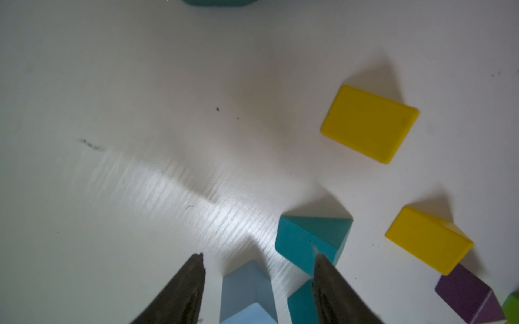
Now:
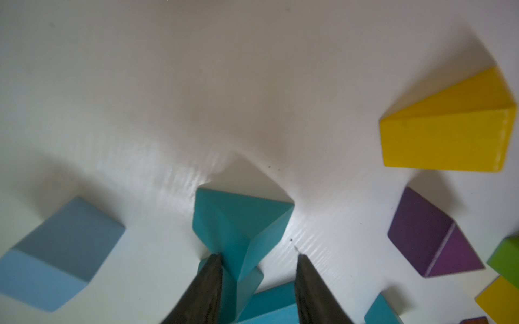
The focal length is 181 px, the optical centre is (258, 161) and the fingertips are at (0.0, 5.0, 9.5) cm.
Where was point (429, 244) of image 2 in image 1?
[471, 301]
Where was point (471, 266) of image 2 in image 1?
[499, 318]
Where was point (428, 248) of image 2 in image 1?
[471, 304]
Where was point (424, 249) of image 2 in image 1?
[468, 304]
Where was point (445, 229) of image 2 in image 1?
[484, 293]
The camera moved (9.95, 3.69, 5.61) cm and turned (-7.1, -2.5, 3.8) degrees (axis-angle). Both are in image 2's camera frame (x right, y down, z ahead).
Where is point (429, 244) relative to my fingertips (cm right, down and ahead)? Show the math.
Same point in image 1: (471, 301)
Lens distortion: small
Corrected for the turn = (471, 301) rotated by (7.1, 2.5, -3.8) degrees = (480, 261)
Parallax in x = 480 - 429 = 51 px
Pixels from centre = 480 - 258 = 222 px
Depth = (focal length × move right - pixels from centre × move ahead) / parallax = (181 × 9.95 - 222 × 5.61) / 51 = (1800.95 - 1245.42) / 51 = 555.53 / 51 = 10.9 cm
Right of the camera ≈ 10.3 cm
Down from the camera ≈ 4.6 cm
Offset = (right, down, depth) - fingertips = (10.3, 4.6, 10.9) - (0.0, 5.0, 9.5) = (10.3, -0.4, 1.4) cm
Between the fingers? no
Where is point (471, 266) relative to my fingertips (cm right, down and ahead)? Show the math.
Same point in image 1: (499, 318)
Lens distortion: small
Corrected for the turn = (499, 318) rotated by (7.1, 2.5, -3.8) degrees = (508, 275)
Parallax in x = 508 - 471 = 37 px
Pixels from centre = 508 - 258 = 250 px
Depth = (focal length × move right - pixels from centre × move ahead) / parallax = (181 × 9.95 - 250 × 5.61) / 37 = (1800.95 - 1402.5) / 37 = 398.45 / 37 = 10.8 cm
Right of the camera ≈ 12.7 cm
Down from the camera ≈ 5.9 cm
Offset = (right, down, depth) - fingertips = (12.7, 5.9, 10.8) - (0.0, 5.0, 9.5) = (12.7, 0.9, 1.3) cm
Between the fingers? no
